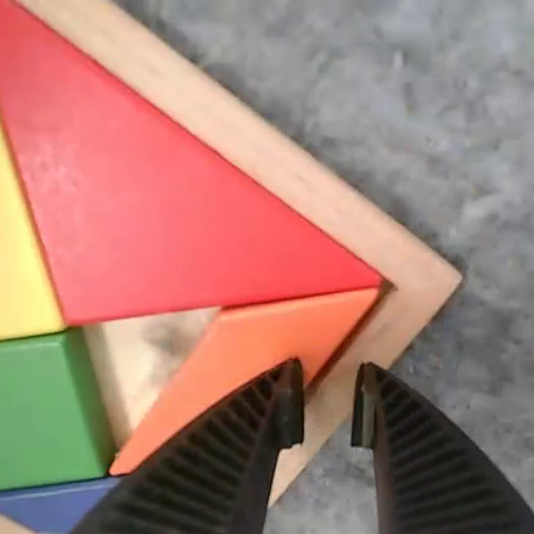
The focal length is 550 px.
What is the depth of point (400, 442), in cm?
10.0
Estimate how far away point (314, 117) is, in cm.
11.3
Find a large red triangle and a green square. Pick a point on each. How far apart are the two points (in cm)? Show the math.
Large red triangle: pixel (152, 225), depth ≈ 11.2 cm
Green square: pixel (24, 412), depth ≈ 12.2 cm
Difference across the image ≈ 5.1 cm
Depth difference = 12.2 − 11.2 = 1.0 cm
Straight-line distance = √(difference across the image² + depth difference²) = √(5.1² + 1.0²) = 5.2 cm
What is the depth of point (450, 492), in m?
0.09
